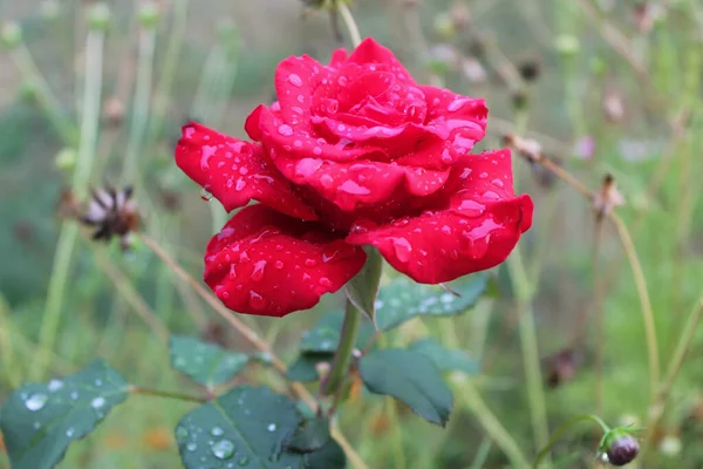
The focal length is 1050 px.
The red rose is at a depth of 23.6 centimeters.
